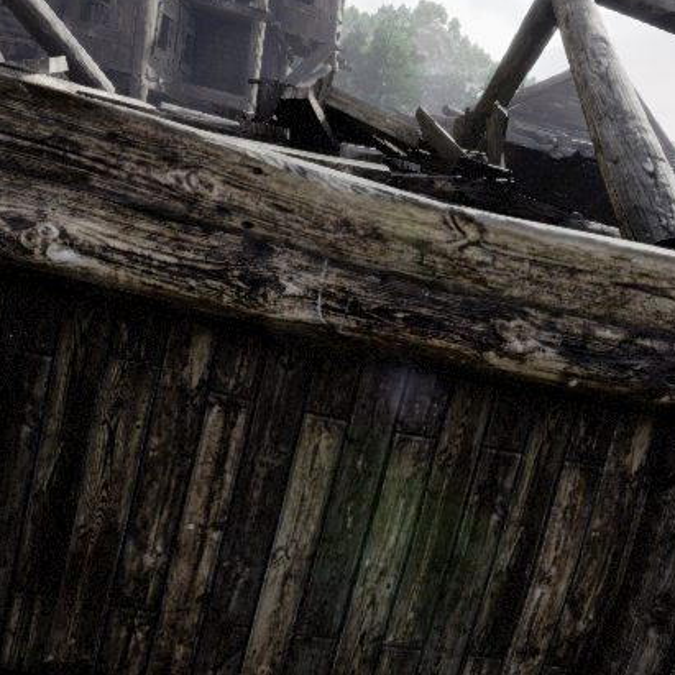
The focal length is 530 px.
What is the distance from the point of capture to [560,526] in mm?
2850

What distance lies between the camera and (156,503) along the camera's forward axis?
2.87 metres

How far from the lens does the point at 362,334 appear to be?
2.50 metres

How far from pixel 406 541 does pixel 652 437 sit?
1456mm

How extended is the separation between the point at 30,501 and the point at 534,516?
2565 mm

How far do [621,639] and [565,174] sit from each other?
8.22m

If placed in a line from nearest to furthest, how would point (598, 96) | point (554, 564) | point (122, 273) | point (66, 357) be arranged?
point (122, 273)
point (66, 357)
point (554, 564)
point (598, 96)

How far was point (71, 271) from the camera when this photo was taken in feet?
8.03

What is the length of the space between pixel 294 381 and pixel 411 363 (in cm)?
59

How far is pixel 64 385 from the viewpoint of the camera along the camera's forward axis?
271 cm

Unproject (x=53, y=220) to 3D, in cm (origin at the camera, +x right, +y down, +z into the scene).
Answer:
(-118, -50, 237)

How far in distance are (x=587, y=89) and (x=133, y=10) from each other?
14138mm

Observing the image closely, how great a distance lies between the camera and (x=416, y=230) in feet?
7.94

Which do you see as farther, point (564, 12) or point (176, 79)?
point (176, 79)

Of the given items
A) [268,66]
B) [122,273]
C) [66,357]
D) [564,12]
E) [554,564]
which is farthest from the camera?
[268,66]

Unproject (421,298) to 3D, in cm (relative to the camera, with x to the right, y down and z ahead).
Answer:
(41, -19, 247)

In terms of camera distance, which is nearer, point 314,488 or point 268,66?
point 314,488

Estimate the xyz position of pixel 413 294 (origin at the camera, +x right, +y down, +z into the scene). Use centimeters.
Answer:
(37, -21, 247)

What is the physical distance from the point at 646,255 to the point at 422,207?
116 centimetres

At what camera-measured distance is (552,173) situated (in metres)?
9.46

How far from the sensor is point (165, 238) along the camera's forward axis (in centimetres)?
243

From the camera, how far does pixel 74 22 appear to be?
1424 cm

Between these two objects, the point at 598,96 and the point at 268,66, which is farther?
the point at 268,66
